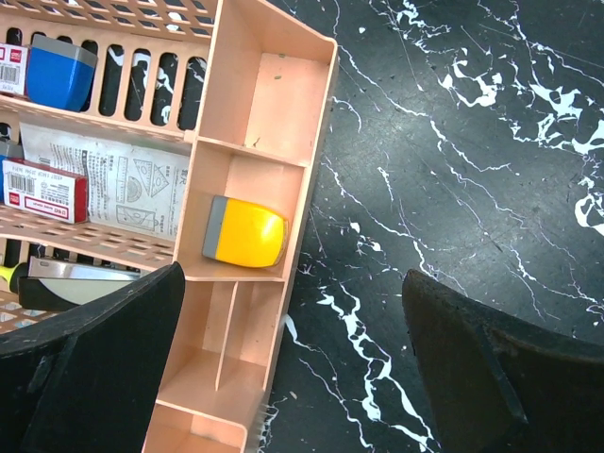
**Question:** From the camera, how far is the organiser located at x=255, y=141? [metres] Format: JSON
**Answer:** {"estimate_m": 0.288}

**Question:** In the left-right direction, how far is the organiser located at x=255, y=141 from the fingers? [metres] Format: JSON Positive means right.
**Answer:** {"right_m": -0.030}

